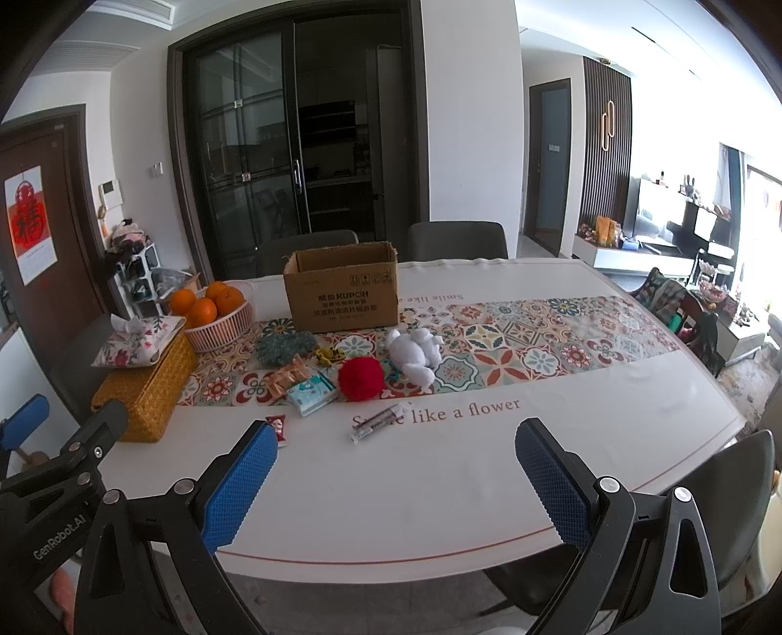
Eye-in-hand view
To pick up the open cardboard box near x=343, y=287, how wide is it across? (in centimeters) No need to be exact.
23 cm.
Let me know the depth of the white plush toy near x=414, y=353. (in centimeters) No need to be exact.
51 cm.
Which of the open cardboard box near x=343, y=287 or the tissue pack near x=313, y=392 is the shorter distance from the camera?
The tissue pack.
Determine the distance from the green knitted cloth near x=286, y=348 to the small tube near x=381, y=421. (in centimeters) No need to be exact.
26 cm.
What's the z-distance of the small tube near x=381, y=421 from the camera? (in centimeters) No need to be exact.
44 cm.
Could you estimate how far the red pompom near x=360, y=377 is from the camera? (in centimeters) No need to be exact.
47 cm.
